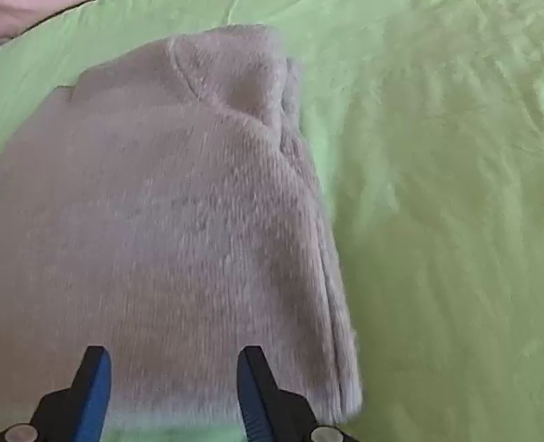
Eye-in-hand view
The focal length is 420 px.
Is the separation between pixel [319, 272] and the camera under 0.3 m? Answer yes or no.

yes

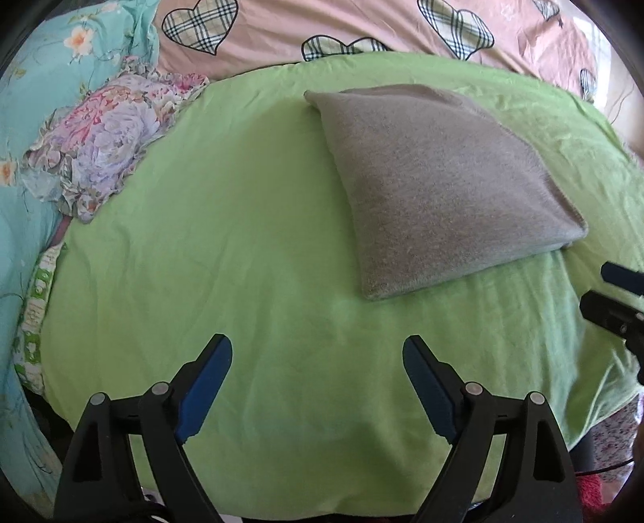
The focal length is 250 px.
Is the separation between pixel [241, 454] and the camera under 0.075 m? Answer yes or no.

no

